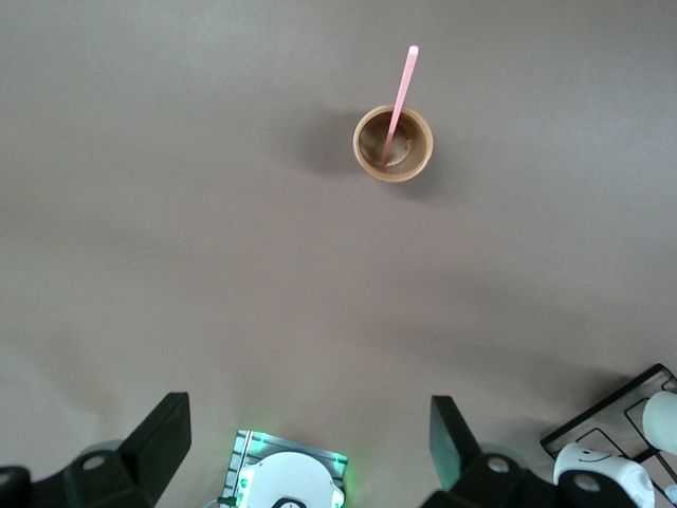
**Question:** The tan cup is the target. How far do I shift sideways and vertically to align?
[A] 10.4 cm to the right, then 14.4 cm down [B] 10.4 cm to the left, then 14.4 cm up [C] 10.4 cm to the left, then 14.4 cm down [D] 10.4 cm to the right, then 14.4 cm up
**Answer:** D

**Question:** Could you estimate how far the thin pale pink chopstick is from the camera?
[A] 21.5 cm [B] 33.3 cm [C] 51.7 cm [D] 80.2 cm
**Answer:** B

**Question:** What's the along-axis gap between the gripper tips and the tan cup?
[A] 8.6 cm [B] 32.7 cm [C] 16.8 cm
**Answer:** B

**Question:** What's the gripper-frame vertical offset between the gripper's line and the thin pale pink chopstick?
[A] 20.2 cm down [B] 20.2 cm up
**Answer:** B

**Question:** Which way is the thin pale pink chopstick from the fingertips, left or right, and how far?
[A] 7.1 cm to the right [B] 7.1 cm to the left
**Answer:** A

